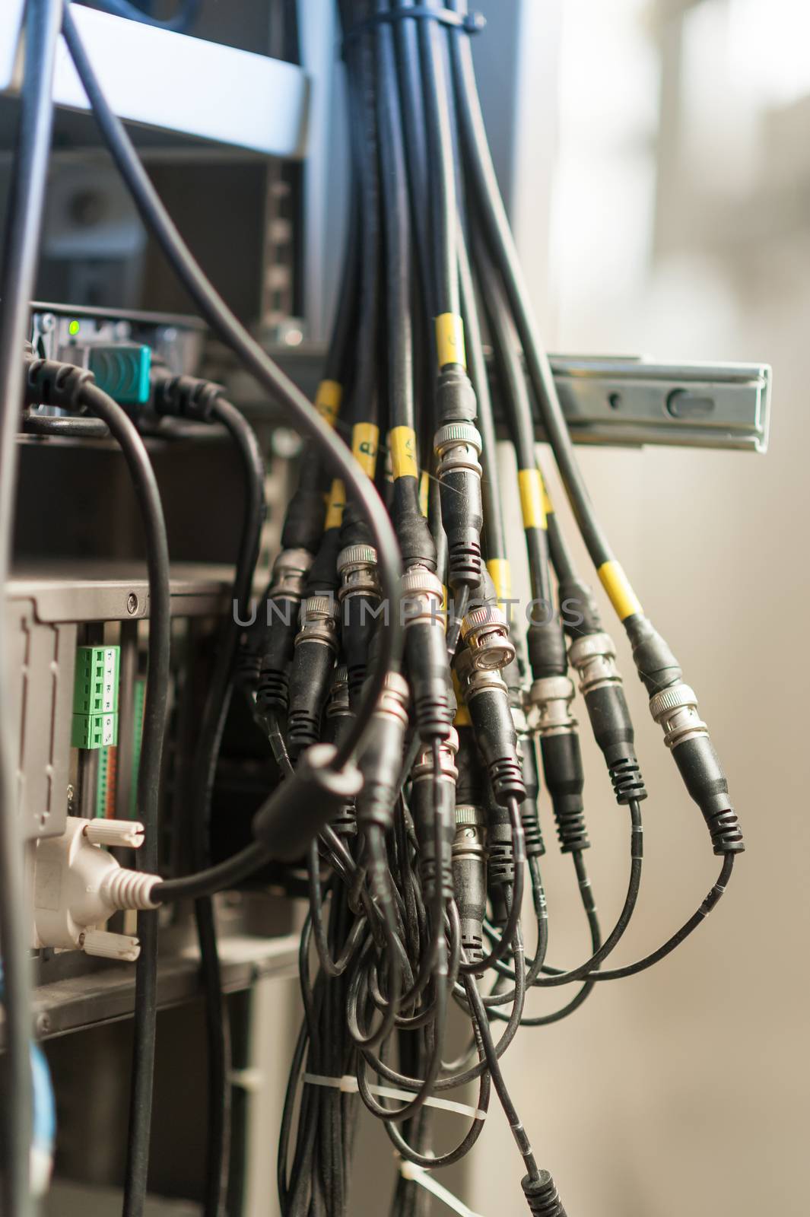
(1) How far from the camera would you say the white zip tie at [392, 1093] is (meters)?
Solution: 0.484
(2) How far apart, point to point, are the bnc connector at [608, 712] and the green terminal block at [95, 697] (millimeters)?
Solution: 162
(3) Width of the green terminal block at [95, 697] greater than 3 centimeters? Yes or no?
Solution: No
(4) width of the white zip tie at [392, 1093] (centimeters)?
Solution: 0.4
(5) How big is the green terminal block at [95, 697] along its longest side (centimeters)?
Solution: 3.2
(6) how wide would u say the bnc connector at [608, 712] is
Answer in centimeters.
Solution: 1.2
